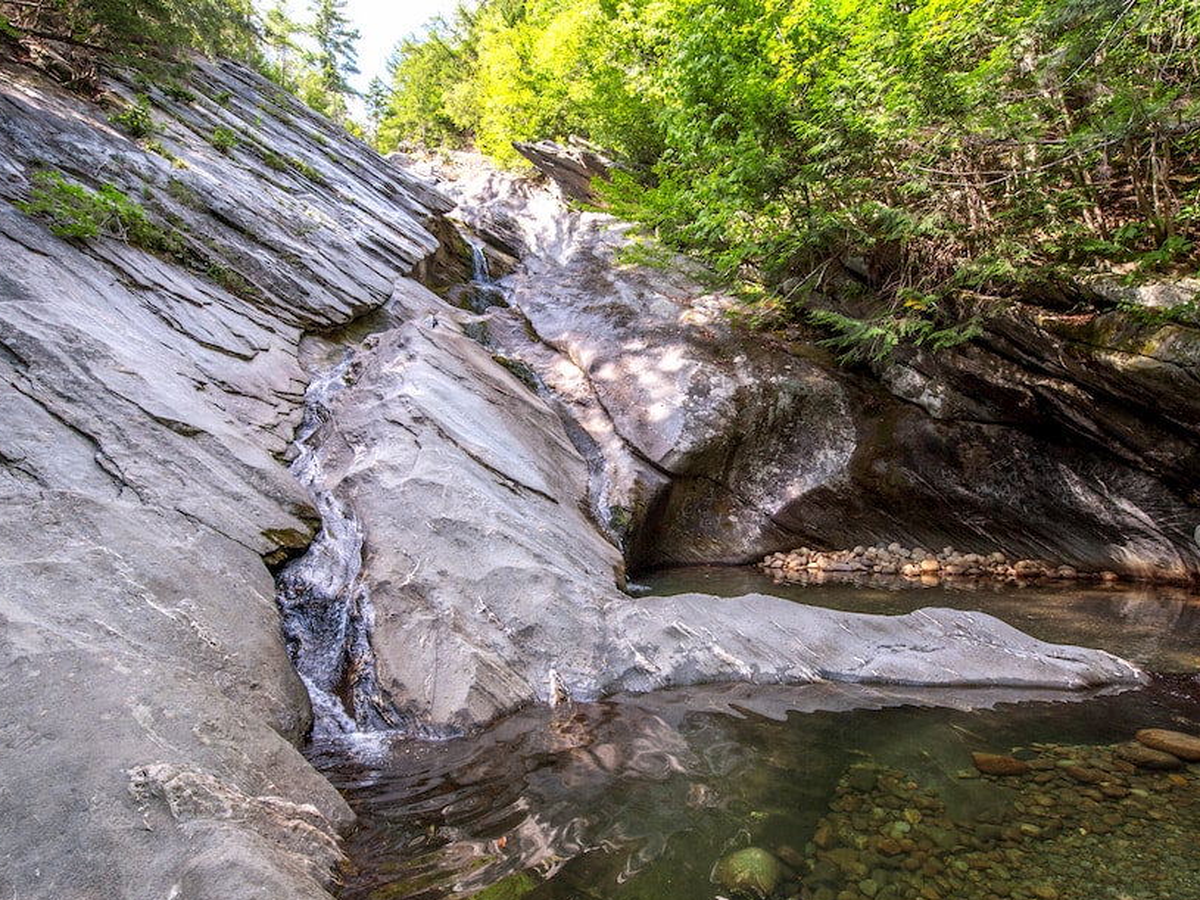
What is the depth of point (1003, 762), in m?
3.69
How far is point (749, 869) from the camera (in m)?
2.76
